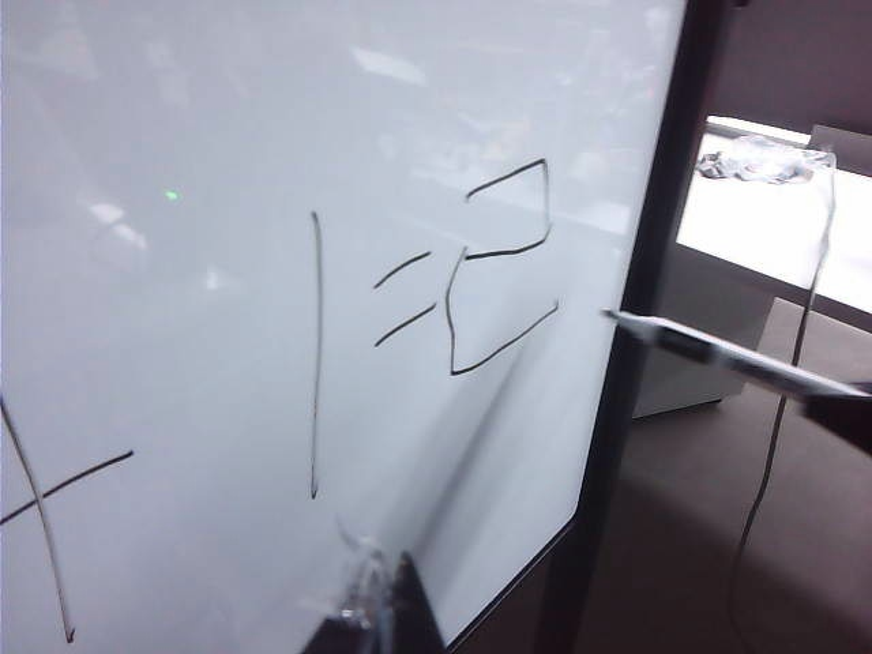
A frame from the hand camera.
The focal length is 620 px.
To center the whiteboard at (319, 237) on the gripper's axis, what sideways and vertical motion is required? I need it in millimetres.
left: 37, up: 3
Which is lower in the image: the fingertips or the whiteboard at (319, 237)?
the fingertips
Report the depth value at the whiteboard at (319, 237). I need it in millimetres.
216
